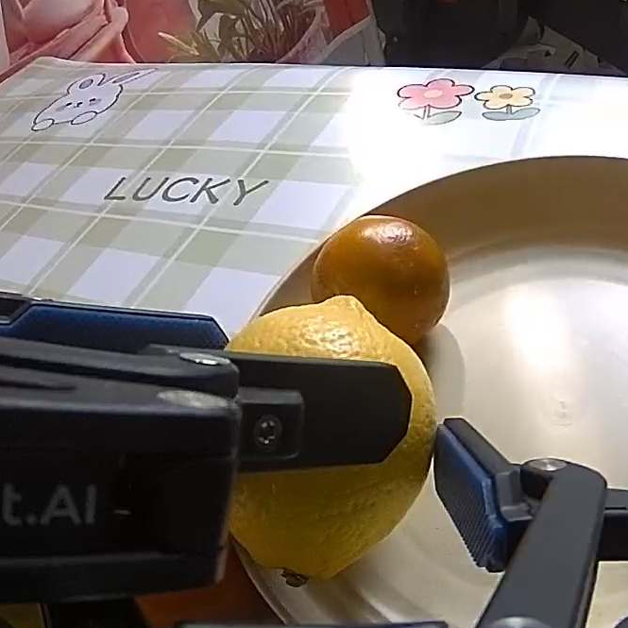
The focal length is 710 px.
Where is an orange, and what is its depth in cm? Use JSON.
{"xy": [381, 261], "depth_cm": 20.6}
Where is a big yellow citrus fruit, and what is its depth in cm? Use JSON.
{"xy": [308, 525], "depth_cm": 13.9}
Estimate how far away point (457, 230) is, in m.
0.245
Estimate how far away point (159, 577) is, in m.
0.074
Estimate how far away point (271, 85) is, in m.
0.407
